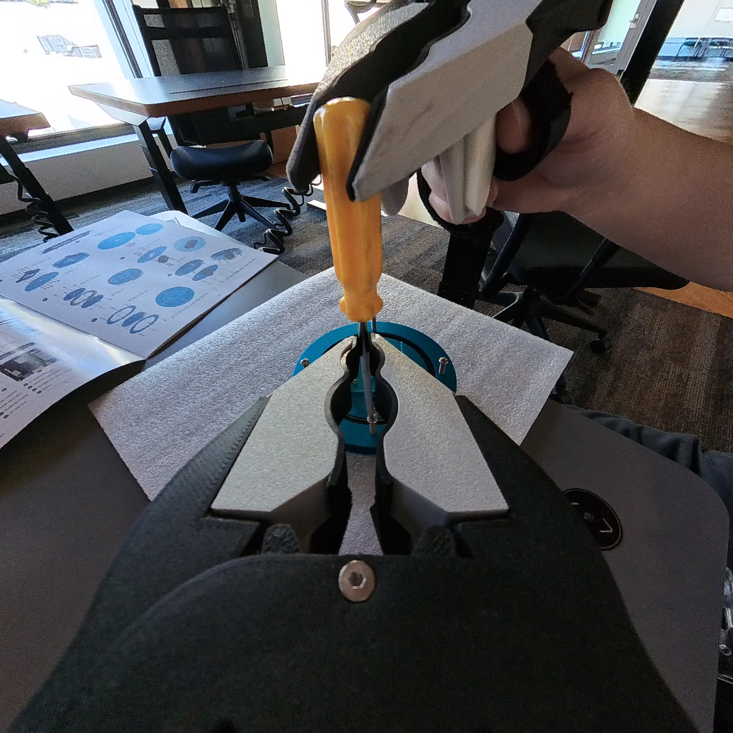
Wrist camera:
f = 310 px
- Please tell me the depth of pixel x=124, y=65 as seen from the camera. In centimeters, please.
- 241.1 cm.
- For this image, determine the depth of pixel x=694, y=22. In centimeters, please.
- 371.5 cm.
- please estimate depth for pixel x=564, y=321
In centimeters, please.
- 119.1 cm.
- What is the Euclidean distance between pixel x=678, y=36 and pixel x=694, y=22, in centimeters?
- 17.6 cm.
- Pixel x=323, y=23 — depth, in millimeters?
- 3285 mm.
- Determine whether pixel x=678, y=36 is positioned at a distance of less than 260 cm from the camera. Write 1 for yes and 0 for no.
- 0
